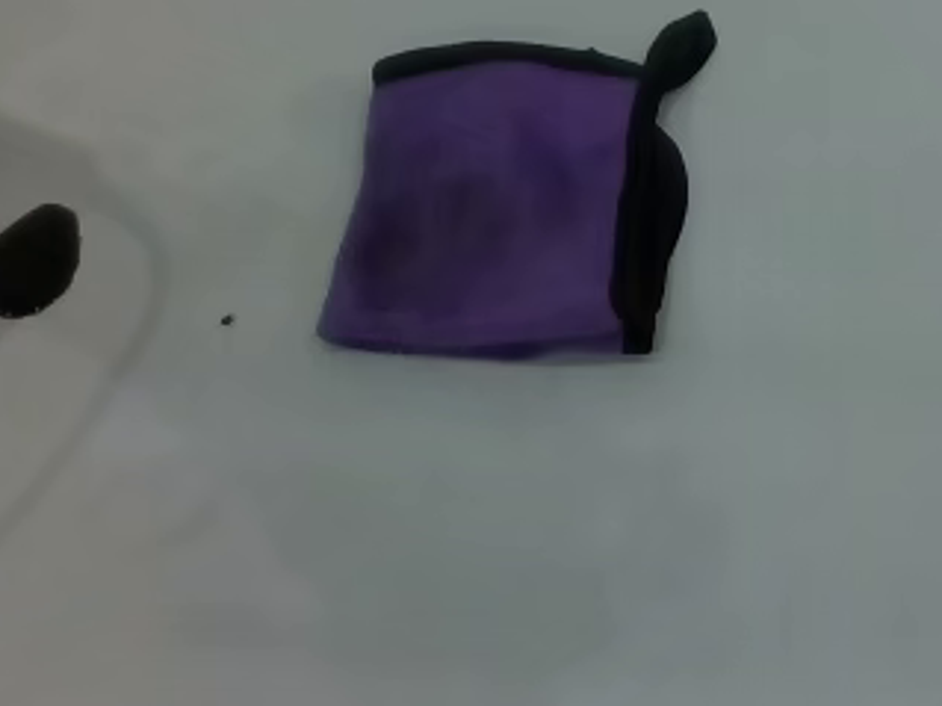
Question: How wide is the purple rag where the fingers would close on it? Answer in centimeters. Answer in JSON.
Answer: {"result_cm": 11.4}

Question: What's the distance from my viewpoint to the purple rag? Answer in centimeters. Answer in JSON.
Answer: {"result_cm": 60.4}

